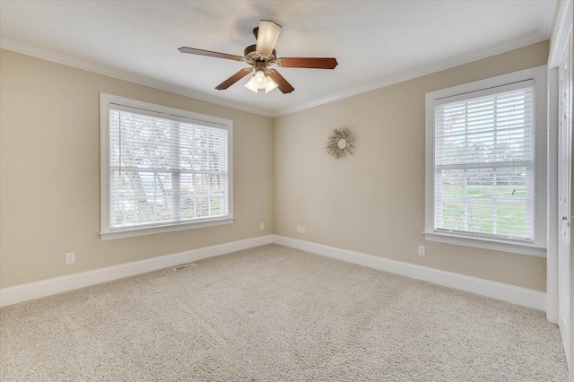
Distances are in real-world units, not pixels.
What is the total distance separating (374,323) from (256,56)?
251 cm

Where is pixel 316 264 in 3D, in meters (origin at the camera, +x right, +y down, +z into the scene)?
(0.43, 1.09, 3.84)

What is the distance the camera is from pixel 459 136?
2.93 metres

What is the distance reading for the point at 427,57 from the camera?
2.90 m

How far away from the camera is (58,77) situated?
2.87 meters

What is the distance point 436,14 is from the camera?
2.17 meters

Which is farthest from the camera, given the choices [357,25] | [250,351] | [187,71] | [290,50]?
[187,71]

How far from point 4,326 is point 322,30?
12.3ft

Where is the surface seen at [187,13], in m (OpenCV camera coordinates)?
(-0.82, -1.47, 2.14)

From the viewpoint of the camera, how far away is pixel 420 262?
10.7 ft

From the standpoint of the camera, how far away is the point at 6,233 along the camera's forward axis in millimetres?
2590

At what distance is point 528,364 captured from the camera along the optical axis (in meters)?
1.74

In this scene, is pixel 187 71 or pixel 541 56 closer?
pixel 541 56

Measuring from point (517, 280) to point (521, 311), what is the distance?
30cm

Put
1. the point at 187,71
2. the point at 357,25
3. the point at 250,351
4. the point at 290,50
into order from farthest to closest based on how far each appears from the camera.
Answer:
1. the point at 187,71
2. the point at 290,50
3. the point at 357,25
4. the point at 250,351

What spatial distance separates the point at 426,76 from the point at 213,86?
2.83 m

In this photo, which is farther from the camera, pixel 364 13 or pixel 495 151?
pixel 495 151

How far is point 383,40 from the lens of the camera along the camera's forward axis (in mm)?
2555

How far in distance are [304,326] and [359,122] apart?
288 cm

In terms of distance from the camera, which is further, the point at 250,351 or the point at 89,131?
the point at 89,131

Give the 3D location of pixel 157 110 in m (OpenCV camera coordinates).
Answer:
(-1.80, -1.12, 3.62)

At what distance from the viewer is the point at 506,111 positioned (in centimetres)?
262

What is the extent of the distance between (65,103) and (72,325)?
2333 millimetres
